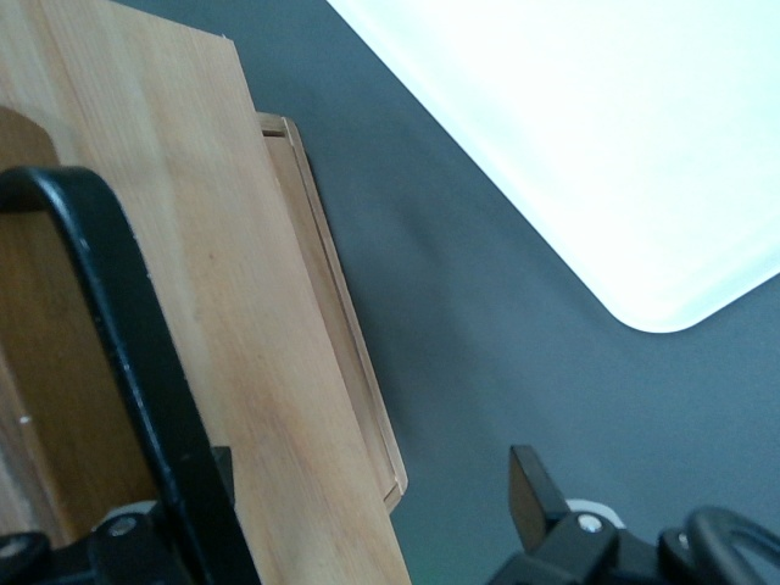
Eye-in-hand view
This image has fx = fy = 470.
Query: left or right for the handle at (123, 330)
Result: That's left.
